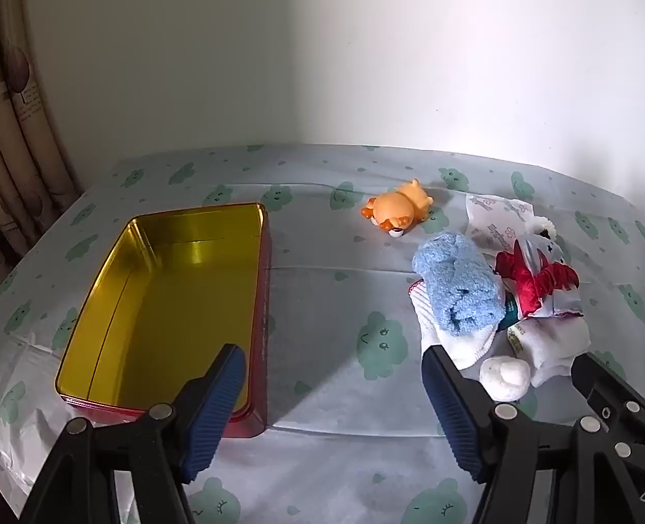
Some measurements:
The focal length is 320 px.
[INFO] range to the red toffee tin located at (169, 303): 0.310 metres.
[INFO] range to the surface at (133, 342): 0.274 metres.
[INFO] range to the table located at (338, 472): 0.184 metres.
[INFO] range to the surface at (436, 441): 0.194 metres.
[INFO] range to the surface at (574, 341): 0.207 metres.
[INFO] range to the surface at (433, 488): 0.167 metres.
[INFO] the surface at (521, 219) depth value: 0.302 metres.
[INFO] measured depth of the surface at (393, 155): 0.501 metres.
